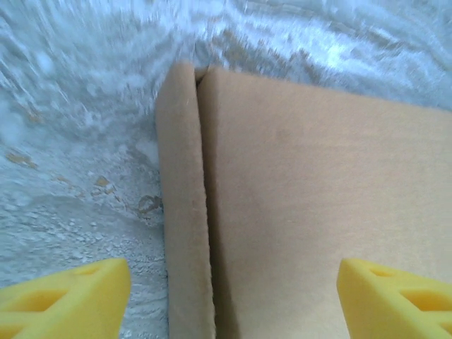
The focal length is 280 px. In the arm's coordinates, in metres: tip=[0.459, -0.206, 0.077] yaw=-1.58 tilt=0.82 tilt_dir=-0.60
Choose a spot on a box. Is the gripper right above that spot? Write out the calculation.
Box: pixel (318, 198)
Where the gripper would land: (225, 272)
Gap right in the picture ≈ 0.046 m
Gap up in the picture ≈ 0.028 m
Picture right, in the arm's axes = (cos(yaw), sin(yaw)) = (cos(-1.58), sin(-1.58)) = (-0.009, -1.000)
Picture up, in the arm's axes = (-sin(yaw), cos(yaw)) = (1.000, -0.009)
Move = gap right × picture right + gap up × picture up = 0.046 × (-0.009, -1.000) + 0.028 × (1.000, -0.009) = (0.028, -0.046) m
Target = tip + move = (0.459, -0.206) + (0.028, -0.046) = (0.487, -0.252) m
Length of the move = √(0.028² + (-0.046)²) = 0.054 m
Lined up (within 0.02 m)? 0.054 ≥ 0.02, so no
